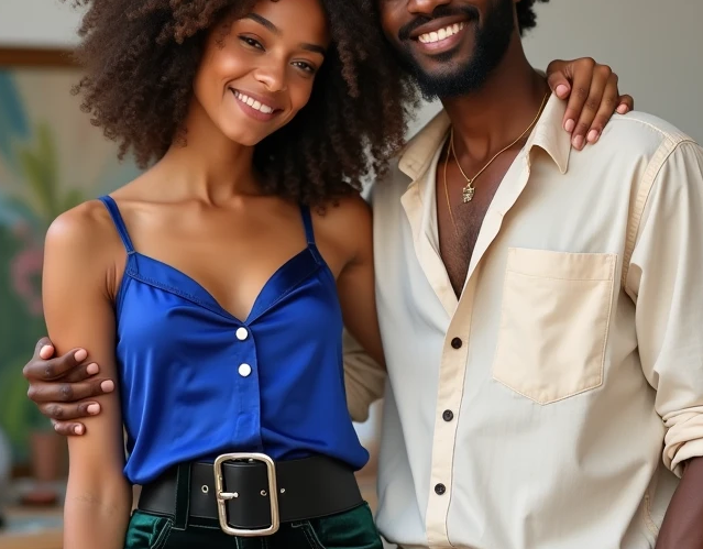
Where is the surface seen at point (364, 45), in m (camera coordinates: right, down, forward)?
(0.02, -0.35, 1.90)

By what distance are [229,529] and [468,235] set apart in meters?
0.58

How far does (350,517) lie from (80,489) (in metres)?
0.38

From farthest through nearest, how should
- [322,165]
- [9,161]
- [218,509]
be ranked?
[9,161]
[322,165]
[218,509]

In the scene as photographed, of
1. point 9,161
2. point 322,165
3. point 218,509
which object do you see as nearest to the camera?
point 218,509

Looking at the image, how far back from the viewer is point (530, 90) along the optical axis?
197 cm

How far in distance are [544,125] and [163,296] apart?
2.02ft

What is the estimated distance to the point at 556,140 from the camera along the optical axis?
6.04ft

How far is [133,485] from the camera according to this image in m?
1.83

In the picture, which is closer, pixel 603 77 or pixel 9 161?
pixel 603 77

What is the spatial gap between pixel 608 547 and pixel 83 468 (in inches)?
29.0

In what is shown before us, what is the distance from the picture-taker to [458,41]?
1.88 m

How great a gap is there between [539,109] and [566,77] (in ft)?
0.23

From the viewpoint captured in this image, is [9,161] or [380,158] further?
[9,161]

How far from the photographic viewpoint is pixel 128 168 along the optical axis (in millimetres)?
3871

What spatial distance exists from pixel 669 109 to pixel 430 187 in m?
2.82

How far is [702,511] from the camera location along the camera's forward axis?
5.56 ft

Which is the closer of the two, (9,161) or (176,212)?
(176,212)

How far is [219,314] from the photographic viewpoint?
1.74 meters

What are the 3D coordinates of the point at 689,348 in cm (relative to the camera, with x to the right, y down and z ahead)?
(46, 10, 171)

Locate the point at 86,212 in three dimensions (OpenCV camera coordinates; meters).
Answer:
(-0.37, -0.09, 1.74)

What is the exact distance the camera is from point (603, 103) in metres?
1.85

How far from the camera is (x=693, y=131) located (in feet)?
15.0
